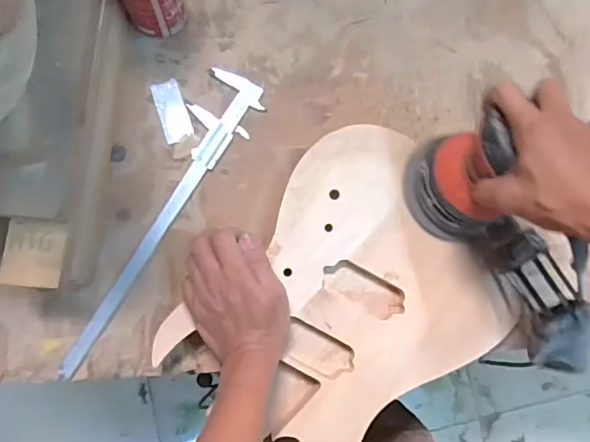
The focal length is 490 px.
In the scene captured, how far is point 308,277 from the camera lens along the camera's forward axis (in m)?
0.523

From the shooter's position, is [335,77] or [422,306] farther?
[335,77]

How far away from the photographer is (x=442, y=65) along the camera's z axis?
1.997ft

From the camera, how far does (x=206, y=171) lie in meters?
0.576

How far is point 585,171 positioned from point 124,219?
45.6 cm

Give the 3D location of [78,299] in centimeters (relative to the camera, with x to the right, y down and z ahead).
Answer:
(-24.6, 9.0, 55.8)

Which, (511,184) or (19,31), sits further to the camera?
(511,184)

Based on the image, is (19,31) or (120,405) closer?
(19,31)

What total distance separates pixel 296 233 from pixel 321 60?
0.740 feet

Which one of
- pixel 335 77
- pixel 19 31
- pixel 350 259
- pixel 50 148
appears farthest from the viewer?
pixel 335 77

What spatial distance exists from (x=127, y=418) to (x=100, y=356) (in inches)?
30.52

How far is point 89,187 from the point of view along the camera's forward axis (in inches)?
20.46

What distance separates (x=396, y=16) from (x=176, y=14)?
0.874ft

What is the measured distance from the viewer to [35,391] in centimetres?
120.6

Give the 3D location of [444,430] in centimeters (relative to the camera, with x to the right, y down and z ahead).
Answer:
(39.0, 54.6, 128.0)

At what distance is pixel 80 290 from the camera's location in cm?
56.1

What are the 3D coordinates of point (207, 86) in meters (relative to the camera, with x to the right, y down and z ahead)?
(-0.104, -0.160, 0.586)

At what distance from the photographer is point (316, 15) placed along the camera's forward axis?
0.607 m

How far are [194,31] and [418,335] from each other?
0.439 metres

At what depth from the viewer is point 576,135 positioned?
0.378 meters

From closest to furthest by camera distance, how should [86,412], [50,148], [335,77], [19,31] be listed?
1. [19,31]
2. [50,148]
3. [335,77]
4. [86,412]

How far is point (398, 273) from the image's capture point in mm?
532

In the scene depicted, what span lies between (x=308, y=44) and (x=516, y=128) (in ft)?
0.979
